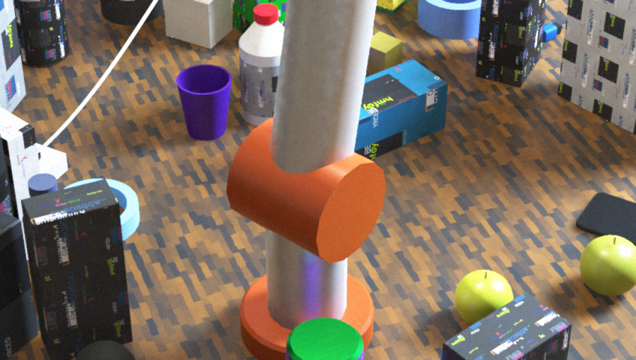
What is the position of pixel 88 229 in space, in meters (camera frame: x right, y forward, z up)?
(-0.226, 1.478, -0.049)

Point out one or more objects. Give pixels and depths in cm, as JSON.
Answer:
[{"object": "box", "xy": [78, 268], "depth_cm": 150.0}, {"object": "cube", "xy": [384, 52], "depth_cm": 197.2}]

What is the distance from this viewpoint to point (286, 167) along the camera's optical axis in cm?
143.8

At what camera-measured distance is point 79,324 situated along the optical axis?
1.543 m

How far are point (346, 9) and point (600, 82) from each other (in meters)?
0.637

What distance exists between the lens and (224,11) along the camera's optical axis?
2053 millimetres

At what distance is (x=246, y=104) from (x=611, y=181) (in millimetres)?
465

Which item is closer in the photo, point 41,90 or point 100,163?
point 100,163

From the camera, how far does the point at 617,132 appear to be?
1896 mm

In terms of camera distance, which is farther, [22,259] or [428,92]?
[428,92]

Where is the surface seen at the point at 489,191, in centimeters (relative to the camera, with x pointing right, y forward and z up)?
(20.6, 179.7, -1.4)

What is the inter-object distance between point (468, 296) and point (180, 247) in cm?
34.7

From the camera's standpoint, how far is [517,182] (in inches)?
71.33

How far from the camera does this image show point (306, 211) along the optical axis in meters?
1.423

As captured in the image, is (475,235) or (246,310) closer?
(246,310)

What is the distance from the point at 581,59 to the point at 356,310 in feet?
1.731

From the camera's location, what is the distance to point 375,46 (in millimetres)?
1984

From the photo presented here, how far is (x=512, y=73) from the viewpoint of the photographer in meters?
1.968
